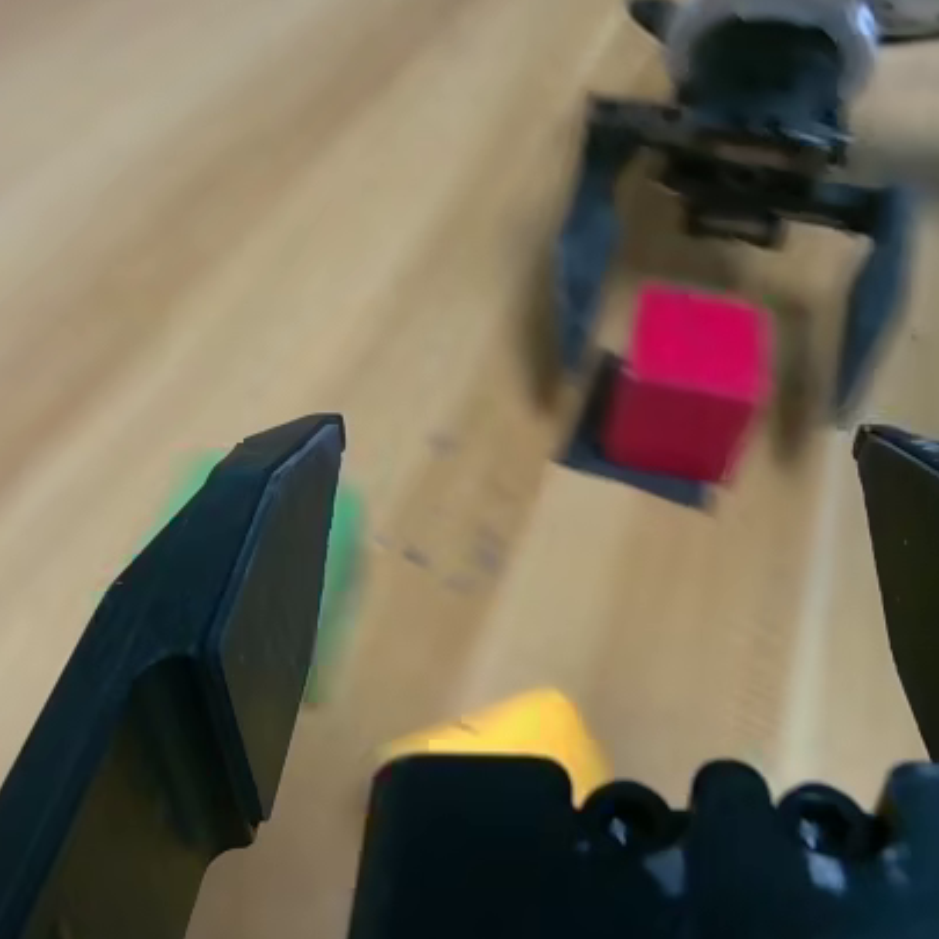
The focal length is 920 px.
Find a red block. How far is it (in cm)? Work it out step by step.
Location: (692, 388)
Edges: (668, 473), (717, 297)
Size in the image = sqrt((717 - 668)^2 + (473 - 297)^2) = 183 px
Actual size ≈ 5.5 cm
Distance = focal length * actual size / size in the image = 920 * 5.5 / 183 = 27.7 cm
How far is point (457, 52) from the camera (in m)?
0.446
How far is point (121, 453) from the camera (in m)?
0.263
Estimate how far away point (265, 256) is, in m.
0.329
